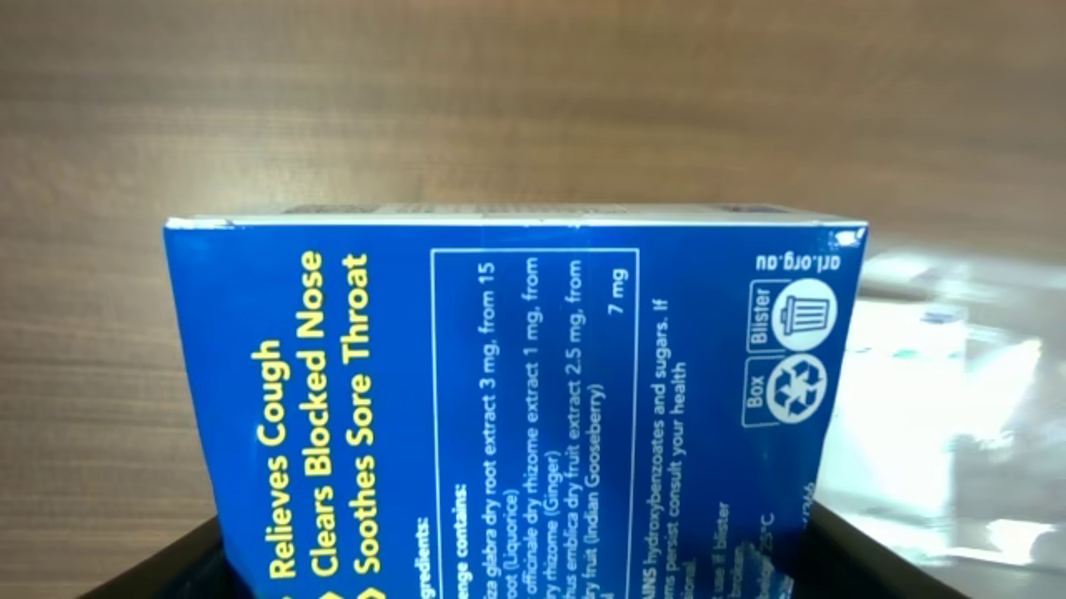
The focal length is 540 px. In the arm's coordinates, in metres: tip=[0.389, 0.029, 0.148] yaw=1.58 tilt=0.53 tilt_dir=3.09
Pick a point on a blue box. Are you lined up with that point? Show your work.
Blue box: pixel (512, 391)
Going straight down, the gripper lands at: (529, 491)
Offset right in the image ≈ -0.003 m
Offset up in the image ≈ 0.021 m
Image right, in the arm's axes = (cos(yaw), sin(yaw)) = (cos(1.58), sin(1.58)) = (-0.009, 1.000)
Image up, in the arm's axes = (-sin(yaw), cos(yaw)) = (-1.000, -0.009)
Move = offset right × image right + offset up × image up = -0.003 × (-0.009, 1.000) + 0.021 × (-1.000, -0.009) = (-0.021, -0.003) m
Goal = tip + move = (0.389, 0.029) + (-0.021, -0.003) = (0.368, 0.026) m
Distance to move = √((-0.021)² + (-0.003)²) = 0.021 m
Lined up (within 0.02 m)? 0.021 ≥ 0.02, so no
